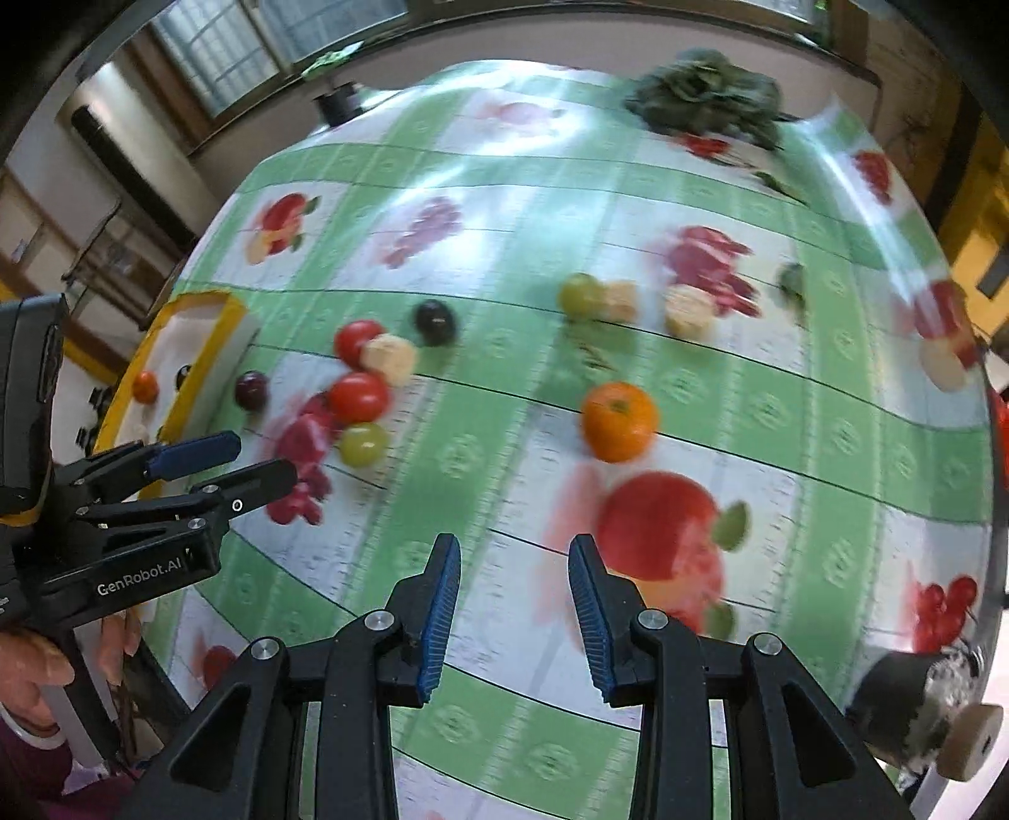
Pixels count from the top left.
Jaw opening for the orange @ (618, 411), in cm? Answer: Width-wise, the orange @ (618, 411) comes in at 3.4 centimetres.
